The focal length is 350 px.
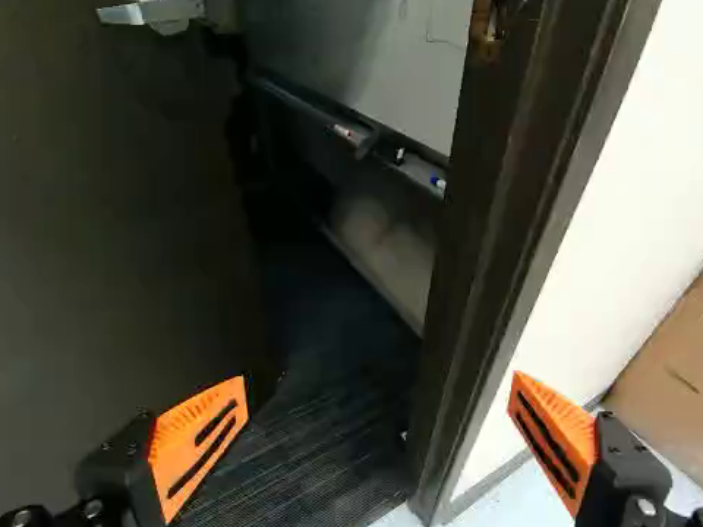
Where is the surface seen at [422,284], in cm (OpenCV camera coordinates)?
(26.1, 7.9, 127.2)

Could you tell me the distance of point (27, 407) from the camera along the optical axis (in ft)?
1.63

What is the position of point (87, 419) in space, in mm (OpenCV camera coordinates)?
(-440, 260, 574)

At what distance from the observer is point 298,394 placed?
1.15 metres

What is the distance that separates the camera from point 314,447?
1.00 meters

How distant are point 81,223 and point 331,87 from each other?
0.94 m

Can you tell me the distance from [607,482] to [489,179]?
0.934 feet

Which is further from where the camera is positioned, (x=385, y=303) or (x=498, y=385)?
(x=385, y=303)

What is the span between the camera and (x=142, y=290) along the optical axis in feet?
2.07

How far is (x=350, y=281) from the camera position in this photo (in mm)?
1625

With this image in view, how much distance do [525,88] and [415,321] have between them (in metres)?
1.10

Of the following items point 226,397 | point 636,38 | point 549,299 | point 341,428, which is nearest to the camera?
point 226,397

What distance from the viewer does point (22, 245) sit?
1.546 ft

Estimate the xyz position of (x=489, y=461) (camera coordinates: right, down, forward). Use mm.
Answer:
(325, 467, 756)

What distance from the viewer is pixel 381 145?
39.61 inches

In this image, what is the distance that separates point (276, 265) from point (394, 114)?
3.226 feet

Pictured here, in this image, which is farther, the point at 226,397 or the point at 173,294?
the point at 173,294

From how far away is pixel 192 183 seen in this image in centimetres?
69.6

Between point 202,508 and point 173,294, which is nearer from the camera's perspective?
point 173,294

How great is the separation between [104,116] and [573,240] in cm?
64.1

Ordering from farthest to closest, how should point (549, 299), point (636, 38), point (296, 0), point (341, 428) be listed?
point (296, 0) → point (341, 428) → point (549, 299) → point (636, 38)

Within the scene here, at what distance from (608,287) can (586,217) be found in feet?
0.73

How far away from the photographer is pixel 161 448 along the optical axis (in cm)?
12.0
